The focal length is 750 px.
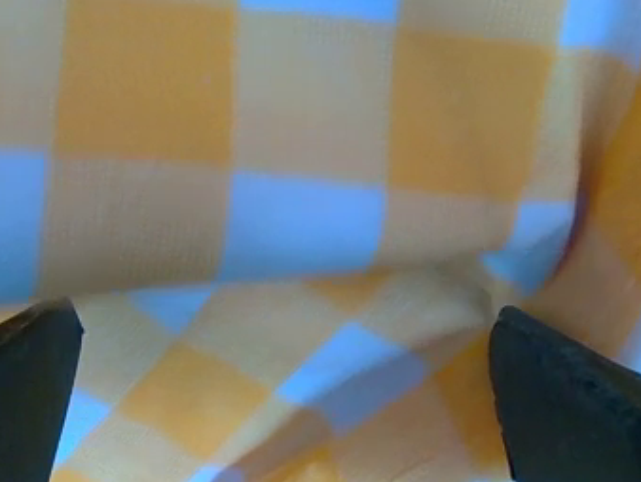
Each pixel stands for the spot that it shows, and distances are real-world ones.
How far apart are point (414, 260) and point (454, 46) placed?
0.04 metres

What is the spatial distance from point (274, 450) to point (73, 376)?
44mm

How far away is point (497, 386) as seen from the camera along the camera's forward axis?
0.14 meters

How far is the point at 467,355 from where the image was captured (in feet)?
0.48

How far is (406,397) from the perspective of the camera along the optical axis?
0.15 metres

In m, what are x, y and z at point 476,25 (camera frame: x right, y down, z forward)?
(0.026, -0.035, 0.122)

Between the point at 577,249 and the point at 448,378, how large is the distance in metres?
0.04

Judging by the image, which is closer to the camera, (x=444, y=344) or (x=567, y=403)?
(x=567, y=403)

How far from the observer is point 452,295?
14.0 cm

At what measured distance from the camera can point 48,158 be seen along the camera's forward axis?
0.12m

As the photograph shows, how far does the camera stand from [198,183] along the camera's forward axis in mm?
125

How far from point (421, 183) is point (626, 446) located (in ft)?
0.18

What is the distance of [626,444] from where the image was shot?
9.0cm

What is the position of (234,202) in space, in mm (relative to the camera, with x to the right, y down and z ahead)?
(-15, -7, 126)

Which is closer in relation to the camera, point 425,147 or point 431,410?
point 425,147

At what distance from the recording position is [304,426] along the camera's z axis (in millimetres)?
152

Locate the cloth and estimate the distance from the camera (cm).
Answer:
(167, 52), 12.0 cm
